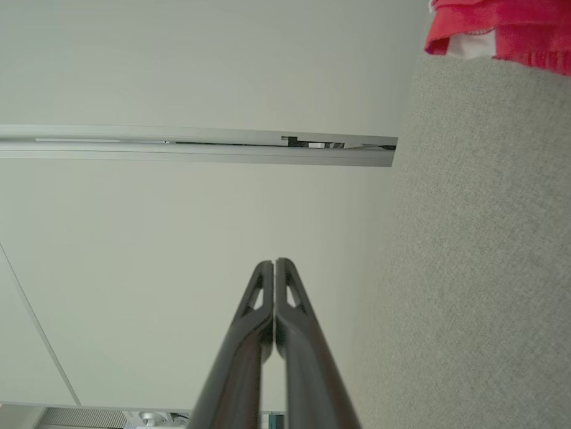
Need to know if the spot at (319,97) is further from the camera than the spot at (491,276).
yes
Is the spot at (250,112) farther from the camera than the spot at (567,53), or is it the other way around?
the spot at (250,112)
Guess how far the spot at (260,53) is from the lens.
56.0 cm
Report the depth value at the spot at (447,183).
25.3 cm
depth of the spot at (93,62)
55.0 cm
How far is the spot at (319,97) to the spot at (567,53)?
48.8 cm
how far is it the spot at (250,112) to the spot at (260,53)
9.9 cm
